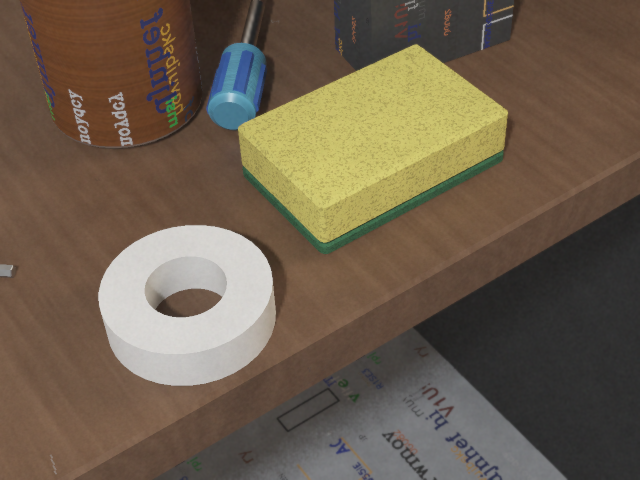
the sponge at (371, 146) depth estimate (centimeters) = 46
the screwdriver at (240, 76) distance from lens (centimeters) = 51
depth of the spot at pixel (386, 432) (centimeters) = 134
